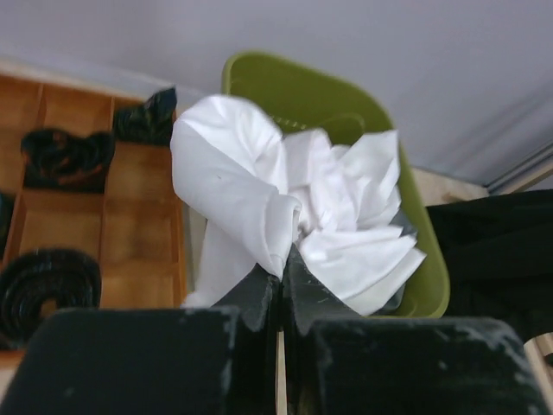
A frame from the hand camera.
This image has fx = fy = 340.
1. Would you say point (296, 260) is behind point (168, 153), depth-wise, from the camera's view?
no
2. Distance from camera to point (504, 156) minus distance to point (94, 105): what is it in centimetres?
approx. 38.7cm
3. Distance of point (509, 274) from the lens in centimetres?
approx. 48.0cm
4. What's nearer the camera in this picture, point (368, 319) or point (85, 131)?
point (368, 319)
5. How far do you reckon point (296, 260) is from point (168, 153) in centimetres?
approx. 40.5cm
